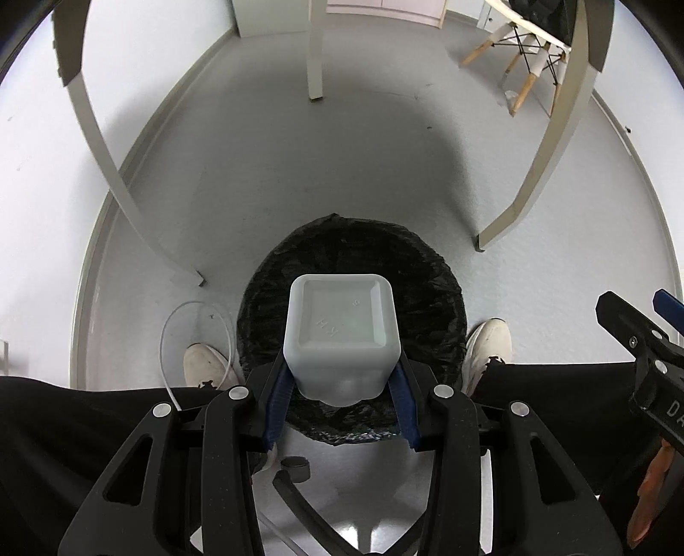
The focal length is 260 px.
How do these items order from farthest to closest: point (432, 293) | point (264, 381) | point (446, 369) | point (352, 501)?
point (352, 501), point (432, 293), point (446, 369), point (264, 381)

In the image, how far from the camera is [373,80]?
746mm

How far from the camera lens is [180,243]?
0.576 meters

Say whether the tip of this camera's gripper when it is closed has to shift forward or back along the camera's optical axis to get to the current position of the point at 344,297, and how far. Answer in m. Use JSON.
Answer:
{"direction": "back", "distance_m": 0.035}

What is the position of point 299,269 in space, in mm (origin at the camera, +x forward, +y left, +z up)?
(352, 53, 16)

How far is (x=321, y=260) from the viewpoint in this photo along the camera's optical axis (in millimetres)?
367

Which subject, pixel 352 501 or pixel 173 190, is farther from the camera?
pixel 173 190

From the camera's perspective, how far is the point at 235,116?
693mm

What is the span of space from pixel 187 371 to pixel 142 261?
0.343 m

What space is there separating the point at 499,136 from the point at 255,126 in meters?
0.819

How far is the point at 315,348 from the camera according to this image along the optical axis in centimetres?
8.4

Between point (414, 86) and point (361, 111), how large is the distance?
0.950ft

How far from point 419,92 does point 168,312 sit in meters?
1.042

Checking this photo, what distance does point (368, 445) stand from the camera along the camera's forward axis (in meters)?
0.462

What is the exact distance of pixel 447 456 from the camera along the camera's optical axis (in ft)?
0.157

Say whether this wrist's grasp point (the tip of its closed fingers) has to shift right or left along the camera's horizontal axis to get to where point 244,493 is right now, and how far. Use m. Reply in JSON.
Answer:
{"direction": "left", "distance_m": 0.020}

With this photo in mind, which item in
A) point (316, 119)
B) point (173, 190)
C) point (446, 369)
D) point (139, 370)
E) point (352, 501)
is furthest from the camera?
point (316, 119)

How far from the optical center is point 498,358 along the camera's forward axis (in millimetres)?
432

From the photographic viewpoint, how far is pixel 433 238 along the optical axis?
58.1 cm

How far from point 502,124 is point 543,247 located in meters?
0.510

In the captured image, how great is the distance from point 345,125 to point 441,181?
322 mm

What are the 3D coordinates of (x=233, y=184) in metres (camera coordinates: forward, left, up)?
(0.619, 0.277, 0.254)

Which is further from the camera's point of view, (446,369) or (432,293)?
(432,293)

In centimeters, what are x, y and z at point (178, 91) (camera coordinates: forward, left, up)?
(71.7, 66.5, 78.1)

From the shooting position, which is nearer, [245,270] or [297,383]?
[297,383]

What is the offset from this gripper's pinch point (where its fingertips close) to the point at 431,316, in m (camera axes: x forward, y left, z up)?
(0.193, -0.120, -0.011)

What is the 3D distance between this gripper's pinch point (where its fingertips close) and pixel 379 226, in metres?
0.205
